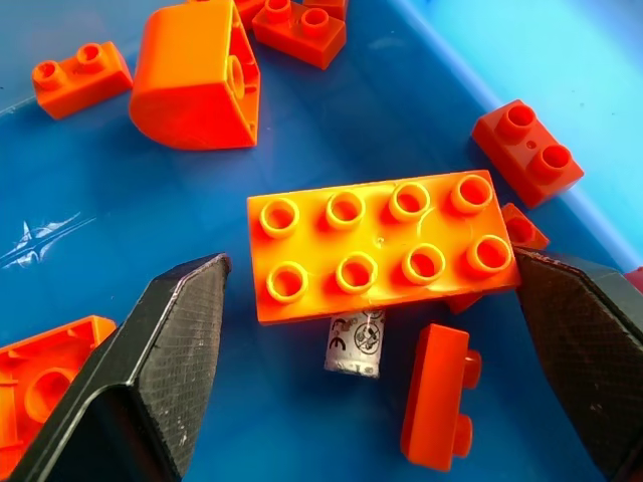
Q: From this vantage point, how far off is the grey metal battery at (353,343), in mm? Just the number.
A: 94
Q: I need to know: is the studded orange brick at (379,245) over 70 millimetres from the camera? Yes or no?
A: yes
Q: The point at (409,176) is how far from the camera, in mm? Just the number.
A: 123
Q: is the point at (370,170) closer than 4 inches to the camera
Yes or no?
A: no
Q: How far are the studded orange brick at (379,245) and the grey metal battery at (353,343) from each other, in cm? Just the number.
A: 2.5
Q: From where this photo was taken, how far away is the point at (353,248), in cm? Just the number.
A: 8.9
